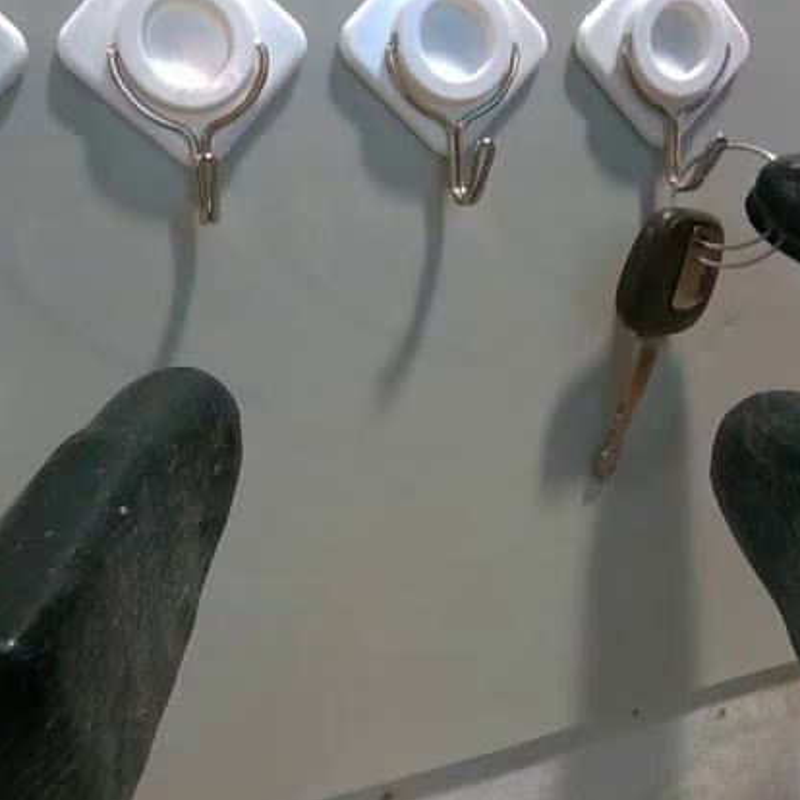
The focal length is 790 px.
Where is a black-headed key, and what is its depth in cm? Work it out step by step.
Position in the image: (667, 283)
Endpoints: (601, 479), (691, 210)
Apparent span = √((691 − 601)² + (479 − 210)²) = 284 px
True span ≈ 7.7 cm
Distance = focal length × true span ÷ apparent span = 790 × 7.7 ÷ 284 = 21.4 cm
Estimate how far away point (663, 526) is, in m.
0.232
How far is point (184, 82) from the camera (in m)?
0.164
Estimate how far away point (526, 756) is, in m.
0.231
